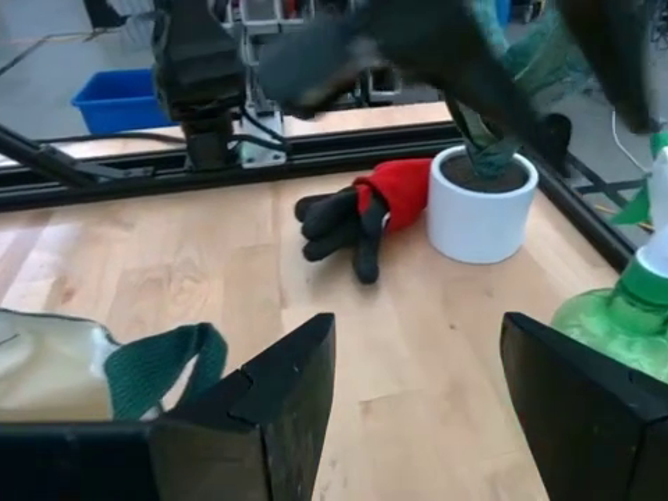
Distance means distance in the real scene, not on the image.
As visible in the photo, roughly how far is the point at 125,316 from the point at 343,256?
0.192 meters

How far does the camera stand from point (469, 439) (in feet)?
0.919

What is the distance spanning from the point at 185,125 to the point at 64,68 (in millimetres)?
3579

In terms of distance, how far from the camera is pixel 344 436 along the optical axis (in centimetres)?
29.0

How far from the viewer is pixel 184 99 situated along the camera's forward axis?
47.0 centimetres

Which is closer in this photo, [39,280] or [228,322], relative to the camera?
[228,322]

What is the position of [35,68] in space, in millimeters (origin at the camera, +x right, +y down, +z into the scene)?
(-2135, -1306, 3424)

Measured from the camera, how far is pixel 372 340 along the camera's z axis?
349mm

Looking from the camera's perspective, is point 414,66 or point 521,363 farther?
point 414,66

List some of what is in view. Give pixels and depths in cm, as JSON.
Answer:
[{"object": "green spray bottle", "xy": [628, 327], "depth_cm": 24.9}, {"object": "white pot", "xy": [483, 206], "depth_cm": 36.8}]

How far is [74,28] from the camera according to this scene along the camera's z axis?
13.228 ft

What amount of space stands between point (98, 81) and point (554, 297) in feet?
8.090

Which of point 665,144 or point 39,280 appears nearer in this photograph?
point 665,144

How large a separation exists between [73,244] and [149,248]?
0.267 ft

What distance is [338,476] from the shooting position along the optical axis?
0.270 metres

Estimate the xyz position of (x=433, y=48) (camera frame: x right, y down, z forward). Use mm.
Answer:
(33, -67, 147)

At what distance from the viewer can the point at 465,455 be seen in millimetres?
272

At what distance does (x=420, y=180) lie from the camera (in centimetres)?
43.7
